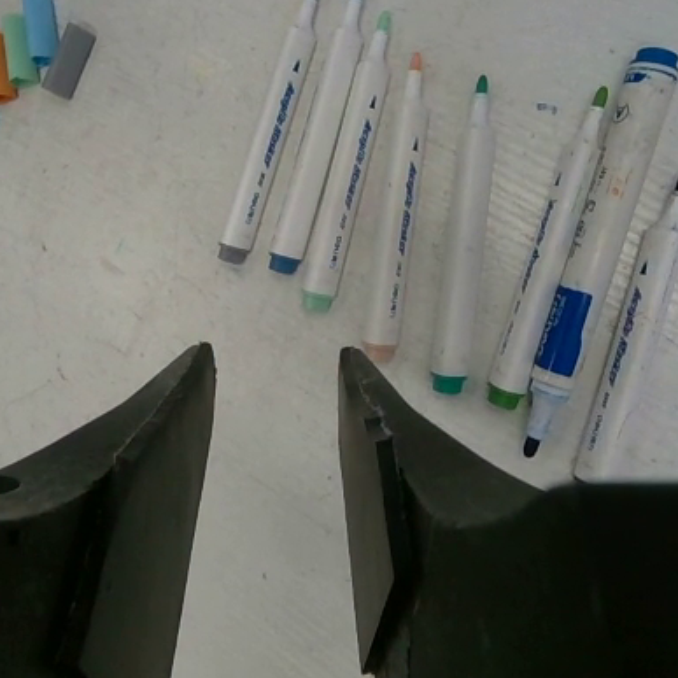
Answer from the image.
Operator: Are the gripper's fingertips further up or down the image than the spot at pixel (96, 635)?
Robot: up
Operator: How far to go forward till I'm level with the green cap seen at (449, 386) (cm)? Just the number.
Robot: 4.4
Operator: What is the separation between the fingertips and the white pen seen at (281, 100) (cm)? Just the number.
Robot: 14.1
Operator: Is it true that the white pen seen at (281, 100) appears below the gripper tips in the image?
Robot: no
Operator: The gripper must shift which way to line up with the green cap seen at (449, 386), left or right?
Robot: right
